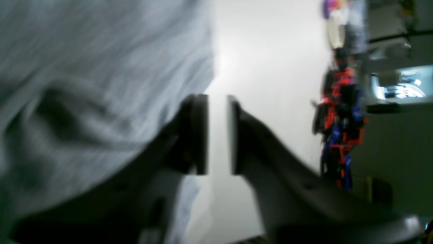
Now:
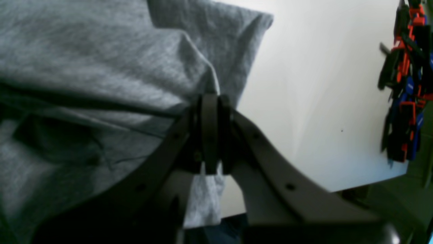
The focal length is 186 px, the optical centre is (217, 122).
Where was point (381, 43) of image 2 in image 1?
[311, 99]
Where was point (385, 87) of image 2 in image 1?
[317, 133]
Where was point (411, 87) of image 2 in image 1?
[336, 134]
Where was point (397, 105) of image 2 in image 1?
[327, 147]
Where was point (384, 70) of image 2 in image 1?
[316, 119]
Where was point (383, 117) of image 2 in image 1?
[318, 157]
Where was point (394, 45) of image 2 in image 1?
[320, 101]
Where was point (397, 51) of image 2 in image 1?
[323, 105]
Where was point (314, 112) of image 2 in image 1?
hidden
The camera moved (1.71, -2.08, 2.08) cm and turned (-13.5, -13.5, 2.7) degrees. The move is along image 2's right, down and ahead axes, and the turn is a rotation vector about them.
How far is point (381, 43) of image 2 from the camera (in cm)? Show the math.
Same point in image 1: (311, 99)
Lens distortion: small
With the camera's turn undone = (311, 99) rotated by (13.5, 13.5, -2.7) degrees = (382, 37)
Disparity in y = 37 - 43 = -6 px, too small to triangulate
Depth by eye ≈ 36.1 cm
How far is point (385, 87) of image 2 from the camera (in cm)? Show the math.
Same point in image 1: (317, 133)
Lens distortion: small
With the camera's turn undone = (317, 133) rotated by (13.5, 13.5, -2.7) degrees = (385, 80)
Disparity in y = 80 - 87 = -7 px, too small to triangulate
Depth by eye ≈ 40.2 cm
